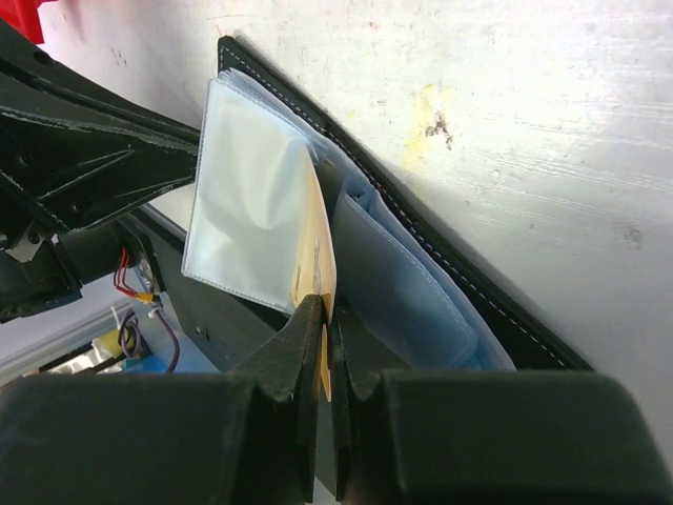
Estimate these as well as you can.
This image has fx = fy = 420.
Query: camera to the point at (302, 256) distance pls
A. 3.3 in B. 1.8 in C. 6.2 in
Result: C
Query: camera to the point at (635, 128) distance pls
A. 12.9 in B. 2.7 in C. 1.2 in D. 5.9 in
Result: B
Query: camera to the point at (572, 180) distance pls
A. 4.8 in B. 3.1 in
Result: B
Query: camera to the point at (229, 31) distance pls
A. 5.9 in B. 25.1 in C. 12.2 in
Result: A
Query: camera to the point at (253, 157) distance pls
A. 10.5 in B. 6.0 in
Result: B
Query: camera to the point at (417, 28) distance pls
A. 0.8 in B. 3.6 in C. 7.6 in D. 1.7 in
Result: B
